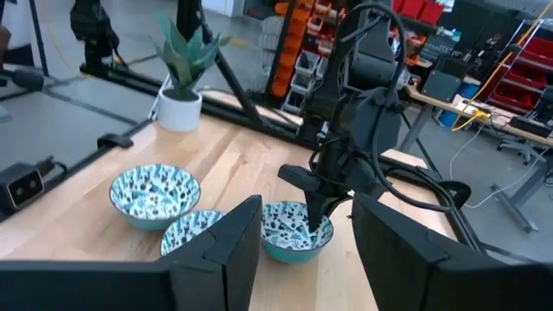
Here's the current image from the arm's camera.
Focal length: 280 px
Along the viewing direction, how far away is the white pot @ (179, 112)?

The camera is 0.63m from the white pot @ (179, 112).

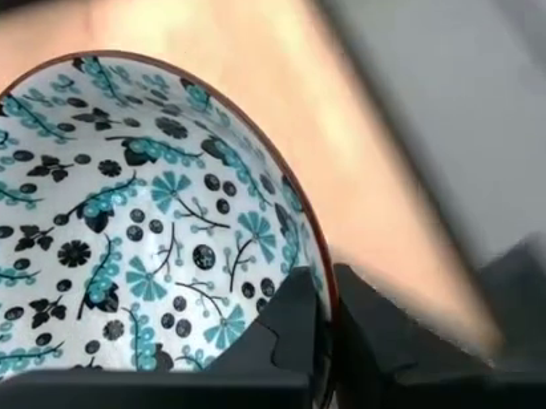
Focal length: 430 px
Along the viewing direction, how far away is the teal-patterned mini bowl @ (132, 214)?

The camera is 0.17m from the teal-patterned mini bowl @ (132, 214).

